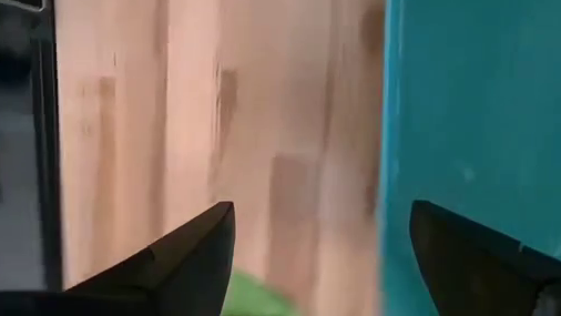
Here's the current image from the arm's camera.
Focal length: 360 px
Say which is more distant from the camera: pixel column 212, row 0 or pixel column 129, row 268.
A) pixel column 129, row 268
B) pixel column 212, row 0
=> B) pixel column 212, row 0
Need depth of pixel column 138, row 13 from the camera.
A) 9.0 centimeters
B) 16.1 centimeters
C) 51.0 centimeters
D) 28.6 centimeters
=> D) 28.6 centimeters
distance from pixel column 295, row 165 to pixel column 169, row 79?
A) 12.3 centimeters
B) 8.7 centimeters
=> A) 12.3 centimeters
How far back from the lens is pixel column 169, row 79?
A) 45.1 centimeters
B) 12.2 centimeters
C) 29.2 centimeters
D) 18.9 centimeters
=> C) 29.2 centimeters
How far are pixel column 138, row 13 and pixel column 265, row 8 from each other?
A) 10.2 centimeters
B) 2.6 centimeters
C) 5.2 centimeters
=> A) 10.2 centimeters
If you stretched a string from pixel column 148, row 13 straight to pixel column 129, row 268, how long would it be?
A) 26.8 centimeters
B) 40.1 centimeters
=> A) 26.8 centimeters
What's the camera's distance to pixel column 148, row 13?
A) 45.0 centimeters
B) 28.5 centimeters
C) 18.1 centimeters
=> B) 28.5 centimeters
